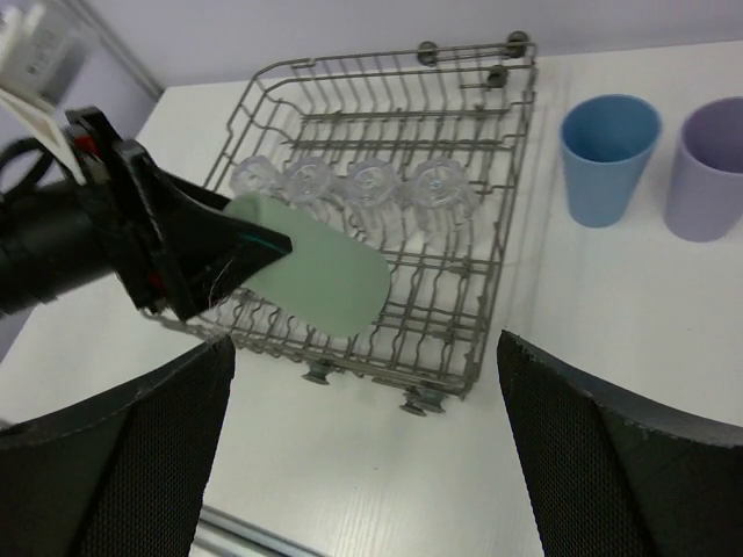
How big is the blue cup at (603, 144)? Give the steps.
Actual size ≈ 13.1 cm
Edges: (571, 214), (627, 95)
Size in the image = sqrt((627 - 571)^2 + (214 - 95)^2) = 132 px
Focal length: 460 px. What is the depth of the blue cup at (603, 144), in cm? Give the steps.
Depth = focal length * actual size / size in the image = 460 * 13.1 / 132 = 45.7 cm
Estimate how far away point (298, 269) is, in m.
0.317
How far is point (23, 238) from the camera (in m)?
0.216
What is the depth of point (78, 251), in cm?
22.8
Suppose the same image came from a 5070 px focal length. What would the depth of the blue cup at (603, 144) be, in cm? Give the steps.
Depth = focal length * actual size / size in the image = 5070 * 13.1 / 132 = 503.2 cm
